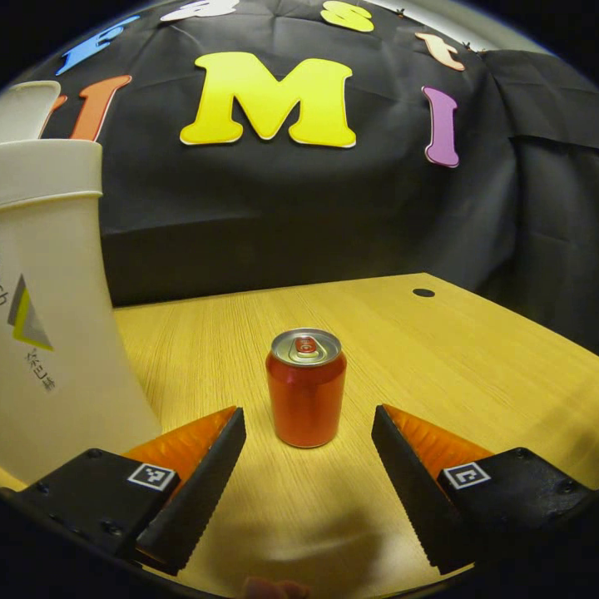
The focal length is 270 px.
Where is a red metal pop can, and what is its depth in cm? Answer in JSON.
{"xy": [305, 358], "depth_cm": 17.5}
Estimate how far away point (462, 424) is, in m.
0.219
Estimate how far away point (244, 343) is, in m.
0.375
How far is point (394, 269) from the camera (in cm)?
64.1
